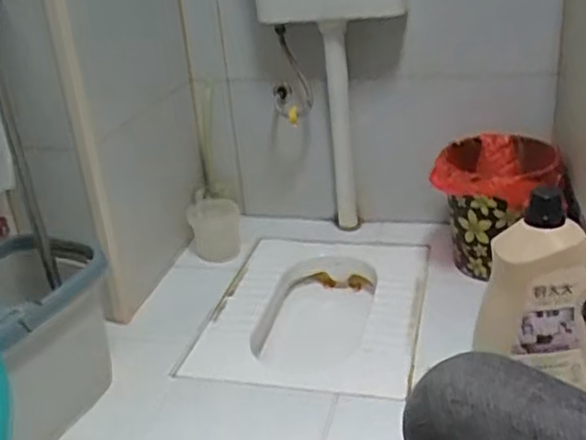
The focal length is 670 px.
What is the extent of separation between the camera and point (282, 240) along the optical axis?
5.688ft

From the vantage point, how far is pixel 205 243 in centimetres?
164.2

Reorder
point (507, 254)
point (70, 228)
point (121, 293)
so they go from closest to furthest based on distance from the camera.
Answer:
point (507, 254) → point (70, 228) → point (121, 293)

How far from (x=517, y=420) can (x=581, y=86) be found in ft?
3.463

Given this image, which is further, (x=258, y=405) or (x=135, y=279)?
(x=135, y=279)

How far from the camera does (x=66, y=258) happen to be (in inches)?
48.06

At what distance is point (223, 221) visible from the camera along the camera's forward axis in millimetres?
1678

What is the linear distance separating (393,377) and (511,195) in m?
0.440

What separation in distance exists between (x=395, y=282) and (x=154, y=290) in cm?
54.2

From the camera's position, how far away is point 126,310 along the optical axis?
146.0cm

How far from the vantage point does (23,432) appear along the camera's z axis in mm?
1064

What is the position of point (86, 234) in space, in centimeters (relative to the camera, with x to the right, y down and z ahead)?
(-39.0, 2.7, 127.7)

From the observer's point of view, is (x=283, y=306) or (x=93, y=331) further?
(x=283, y=306)

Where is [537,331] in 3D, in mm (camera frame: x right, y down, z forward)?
(366, 167, 1001)

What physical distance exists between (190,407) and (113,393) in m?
0.136

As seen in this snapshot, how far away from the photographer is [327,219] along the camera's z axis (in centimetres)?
181.1

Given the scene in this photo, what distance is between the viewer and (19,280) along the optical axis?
3.962 feet

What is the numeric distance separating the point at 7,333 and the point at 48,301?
79 mm

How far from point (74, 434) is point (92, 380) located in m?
0.101

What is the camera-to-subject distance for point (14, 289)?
1209 millimetres

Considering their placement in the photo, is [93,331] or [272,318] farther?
[272,318]

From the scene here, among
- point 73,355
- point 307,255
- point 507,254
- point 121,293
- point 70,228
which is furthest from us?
point 307,255

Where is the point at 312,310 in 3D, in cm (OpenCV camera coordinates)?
(4.4, 21.0, 156.0)
